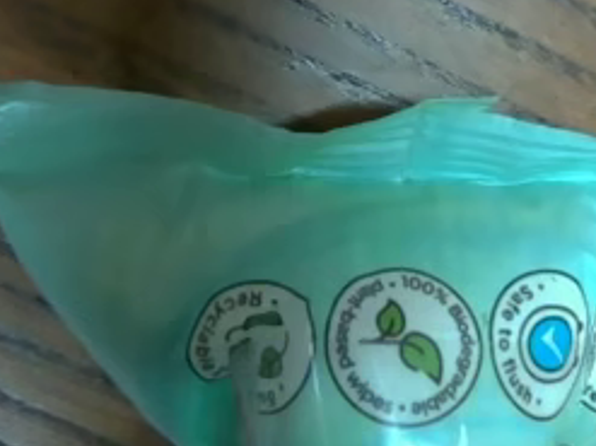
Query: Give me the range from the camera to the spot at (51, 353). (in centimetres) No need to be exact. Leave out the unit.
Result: 10
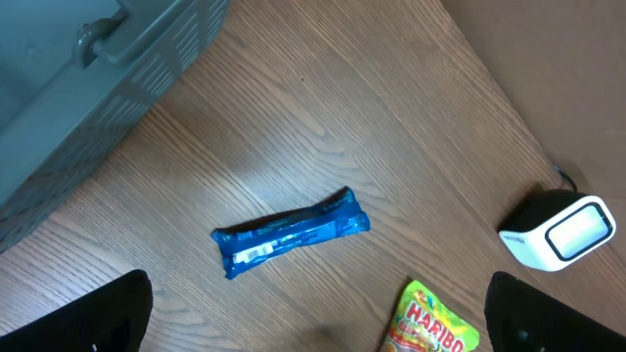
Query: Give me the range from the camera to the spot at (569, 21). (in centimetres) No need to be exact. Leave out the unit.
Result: 36
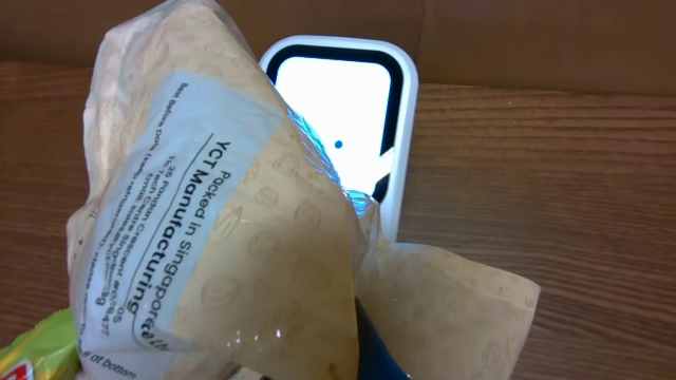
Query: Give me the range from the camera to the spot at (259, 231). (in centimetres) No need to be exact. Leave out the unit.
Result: 7
